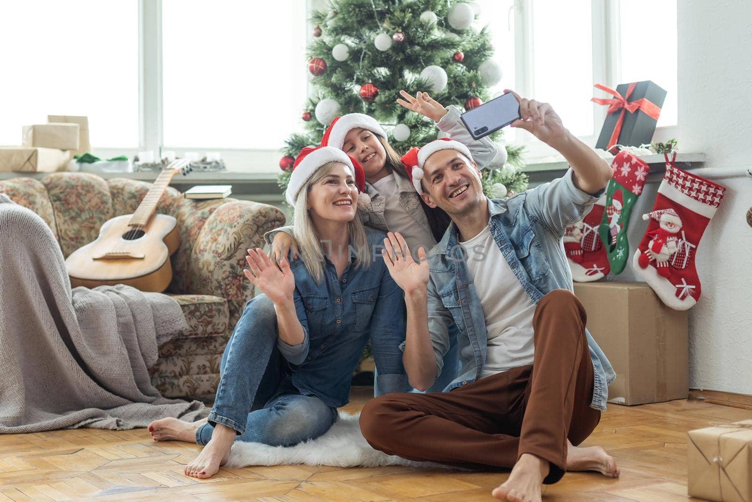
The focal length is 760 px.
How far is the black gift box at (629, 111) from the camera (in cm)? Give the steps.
Edge pixels: (591, 101), (664, 101)
Real size ≈ 27.2 cm
Apparent size = 664 - 591 = 73 px
Depth = focal length · real size / apparent size = 760 · 27.2 / 73 = 283.2 cm
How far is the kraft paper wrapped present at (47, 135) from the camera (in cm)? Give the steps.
Edge pixels: (22, 136), (79, 136)
Real size ≈ 25.4 cm
Apparent size = 79 - 22 = 57 px
Depth = focal length · real size / apparent size = 760 · 25.4 / 57 = 338.7 cm
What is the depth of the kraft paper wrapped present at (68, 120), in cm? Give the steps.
Edge pixels: (47, 121), (88, 121)
Real size ≈ 19.4 cm
Apparent size = 88 - 47 = 41 px
Depth = focal length · real size / apparent size = 760 · 19.4 / 41 = 359.6 cm
